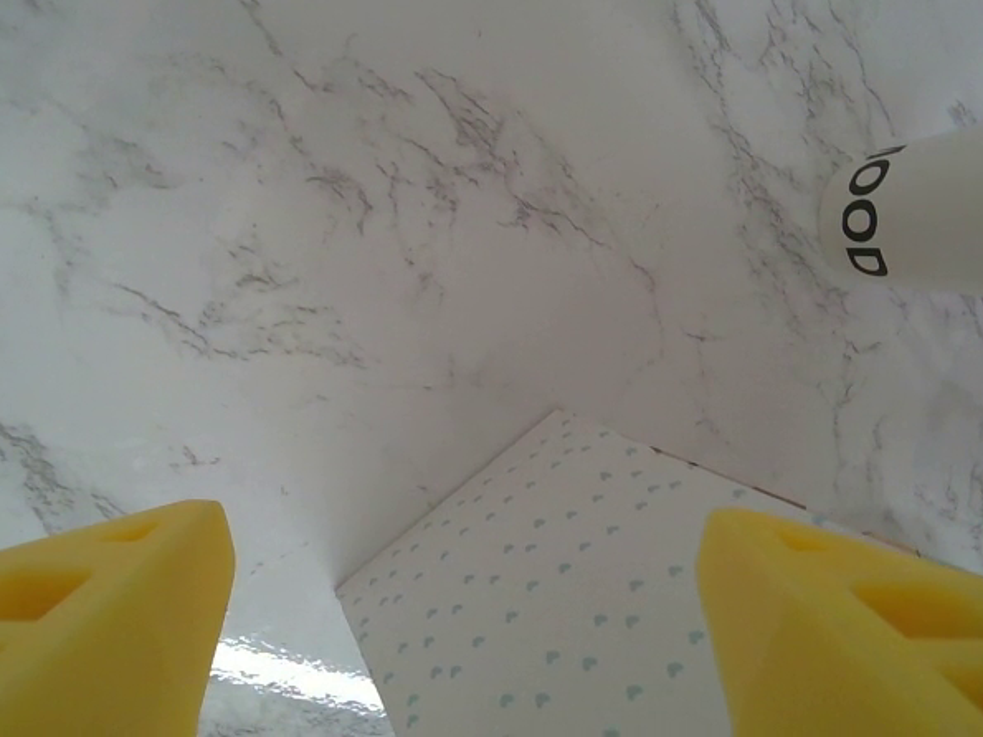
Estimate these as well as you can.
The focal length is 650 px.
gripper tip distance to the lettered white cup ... 27.5 cm
